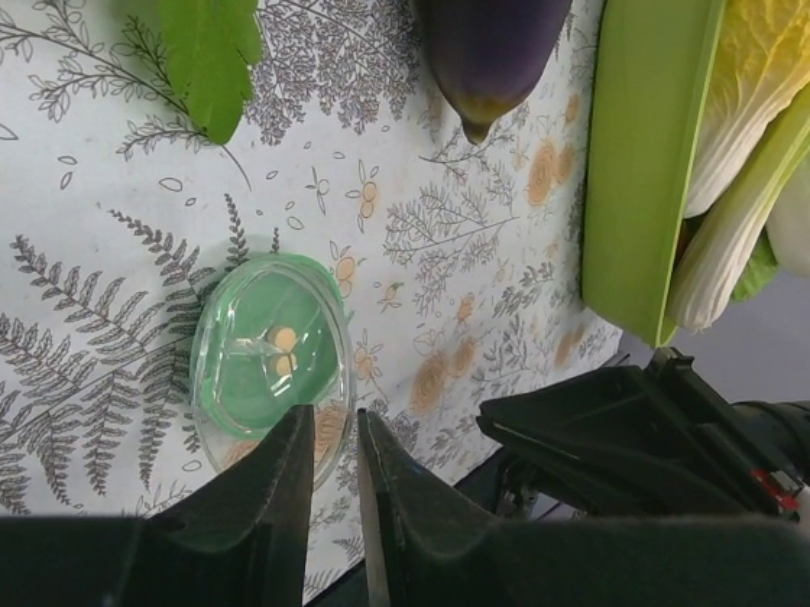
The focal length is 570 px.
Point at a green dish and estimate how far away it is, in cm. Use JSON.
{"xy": [658, 44], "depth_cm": 36.2}
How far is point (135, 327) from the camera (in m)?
0.19
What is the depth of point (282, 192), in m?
0.22
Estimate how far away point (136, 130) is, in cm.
16.7
